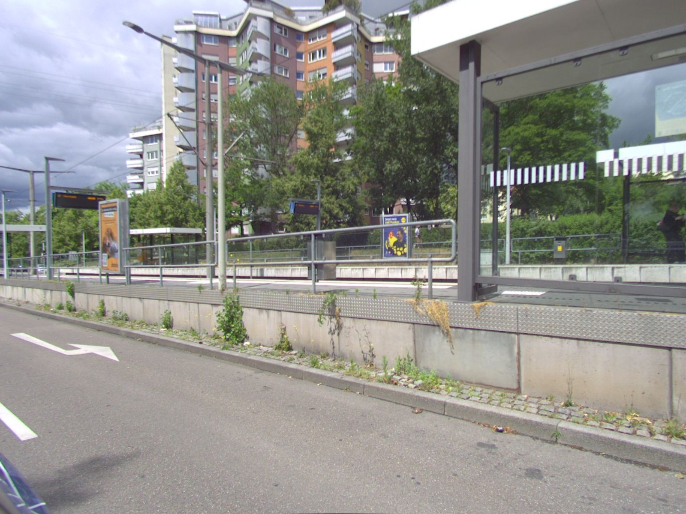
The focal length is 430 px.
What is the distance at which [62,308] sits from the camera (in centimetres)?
1361

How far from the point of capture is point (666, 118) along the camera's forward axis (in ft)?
11.5

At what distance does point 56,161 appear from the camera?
1508 cm

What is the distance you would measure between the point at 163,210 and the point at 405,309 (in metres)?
44.2

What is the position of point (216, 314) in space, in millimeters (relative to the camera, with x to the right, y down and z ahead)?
(-2193, 967, 7428)

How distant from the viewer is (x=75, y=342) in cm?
849

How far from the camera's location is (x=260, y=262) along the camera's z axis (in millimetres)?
7054

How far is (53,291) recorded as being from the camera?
1421 centimetres

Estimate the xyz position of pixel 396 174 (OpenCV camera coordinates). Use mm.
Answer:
(4053, -6122, 32487)

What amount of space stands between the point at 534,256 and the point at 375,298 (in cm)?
2037

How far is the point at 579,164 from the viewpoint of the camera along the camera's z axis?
3943 millimetres

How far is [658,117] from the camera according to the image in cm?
349

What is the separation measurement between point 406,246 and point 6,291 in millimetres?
17751

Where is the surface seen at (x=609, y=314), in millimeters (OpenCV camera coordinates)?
(2283, 477, 3668)

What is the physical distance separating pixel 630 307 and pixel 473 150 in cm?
203

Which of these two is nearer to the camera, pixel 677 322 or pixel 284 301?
pixel 677 322

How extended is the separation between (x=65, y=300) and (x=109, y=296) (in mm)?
3617

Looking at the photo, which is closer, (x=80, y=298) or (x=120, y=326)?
(x=120, y=326)

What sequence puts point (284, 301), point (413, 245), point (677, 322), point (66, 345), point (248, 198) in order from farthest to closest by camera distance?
point (248, 198), point (413, 245), point (66, 345), point (284, 301), point (677, 322)

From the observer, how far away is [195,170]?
65977mm

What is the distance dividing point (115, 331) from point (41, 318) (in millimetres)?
5359

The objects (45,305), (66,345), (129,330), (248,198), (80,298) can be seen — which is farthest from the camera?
(248,198)

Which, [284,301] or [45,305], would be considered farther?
[45,305]
